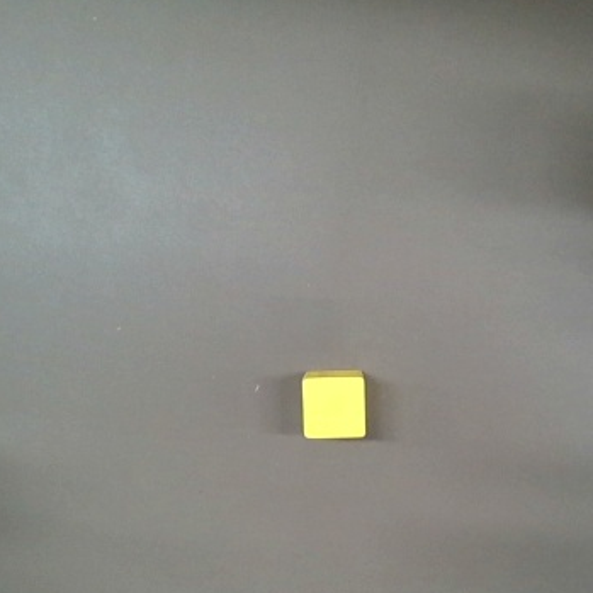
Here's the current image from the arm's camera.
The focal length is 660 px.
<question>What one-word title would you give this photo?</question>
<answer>Block</answer>
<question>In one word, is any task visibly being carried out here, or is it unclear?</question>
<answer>Unclear</answer>
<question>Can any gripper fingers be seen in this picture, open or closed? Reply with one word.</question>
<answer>No</answer>
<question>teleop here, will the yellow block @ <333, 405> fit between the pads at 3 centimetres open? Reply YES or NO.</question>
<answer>NO</answer>
